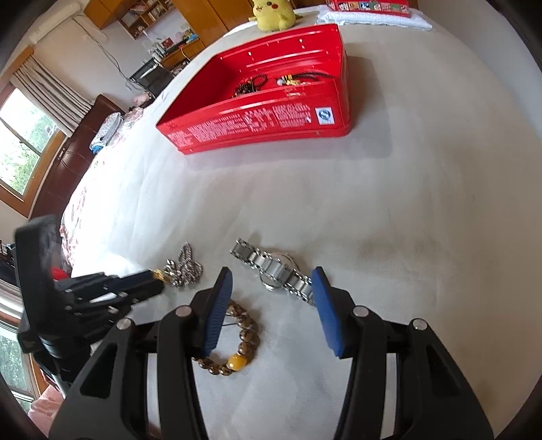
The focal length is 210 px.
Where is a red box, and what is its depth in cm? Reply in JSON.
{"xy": [204, 118], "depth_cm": 20.6}
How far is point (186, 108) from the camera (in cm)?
27.8
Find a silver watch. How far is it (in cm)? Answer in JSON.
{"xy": [279, 272], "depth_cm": 14.9}
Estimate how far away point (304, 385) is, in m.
0.117
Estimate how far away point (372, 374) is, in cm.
4.2
